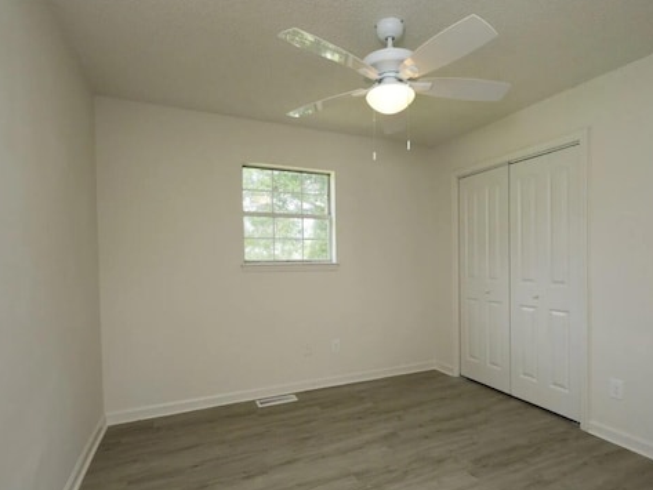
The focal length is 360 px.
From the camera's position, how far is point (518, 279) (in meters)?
3.16

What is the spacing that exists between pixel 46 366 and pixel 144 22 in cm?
178

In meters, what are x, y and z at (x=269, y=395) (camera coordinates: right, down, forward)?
(-0.51, 1.38, 3.38)

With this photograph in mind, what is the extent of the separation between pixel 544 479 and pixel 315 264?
235cm

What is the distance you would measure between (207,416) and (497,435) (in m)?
2.23

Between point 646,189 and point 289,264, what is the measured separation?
277 centimetres

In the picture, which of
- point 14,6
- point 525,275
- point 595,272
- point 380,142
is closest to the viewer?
point 14,6

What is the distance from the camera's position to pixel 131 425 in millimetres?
2862

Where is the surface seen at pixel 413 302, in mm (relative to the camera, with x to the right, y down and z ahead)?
(991, 646, 4037)

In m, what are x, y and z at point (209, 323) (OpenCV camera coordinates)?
(-1.01, 0.68, 3.19)

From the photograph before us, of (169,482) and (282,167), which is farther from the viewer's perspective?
(282,167)

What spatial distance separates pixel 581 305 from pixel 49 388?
331cm

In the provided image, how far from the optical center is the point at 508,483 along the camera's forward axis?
2.02m

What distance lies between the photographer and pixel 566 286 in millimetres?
2753

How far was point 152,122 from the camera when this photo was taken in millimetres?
3006

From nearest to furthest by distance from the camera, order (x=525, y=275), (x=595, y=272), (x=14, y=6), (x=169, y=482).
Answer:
(x=14, y=6)
(x=169, y=482)
(x=595, y=272)
(x=525, y=275)

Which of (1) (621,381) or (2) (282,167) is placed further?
(2) (282,167)

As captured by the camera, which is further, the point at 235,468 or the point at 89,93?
the point at 89,93

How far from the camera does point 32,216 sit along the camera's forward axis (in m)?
1.56

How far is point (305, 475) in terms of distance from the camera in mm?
2166

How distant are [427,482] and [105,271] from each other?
8.83ft

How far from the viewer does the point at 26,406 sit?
1.46 metres

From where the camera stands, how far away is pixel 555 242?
2822 millimetres
